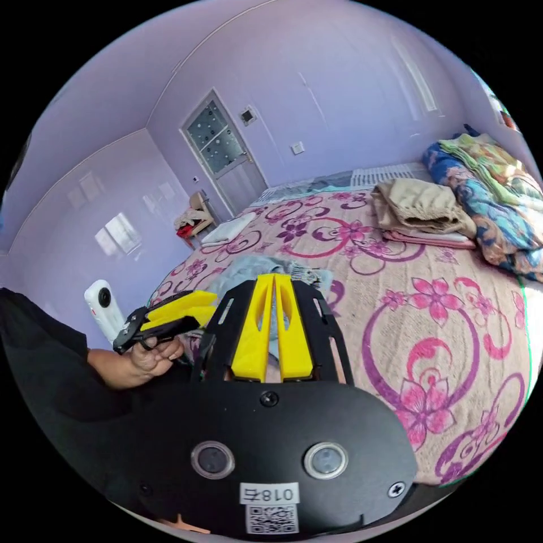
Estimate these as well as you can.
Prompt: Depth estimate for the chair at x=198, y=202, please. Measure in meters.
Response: 2.17 m.

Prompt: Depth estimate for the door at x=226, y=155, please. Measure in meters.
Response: 1.51 m.

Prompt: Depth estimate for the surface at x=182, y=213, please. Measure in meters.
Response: 2.28 m.

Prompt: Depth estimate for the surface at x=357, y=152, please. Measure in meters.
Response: 0.92 m.

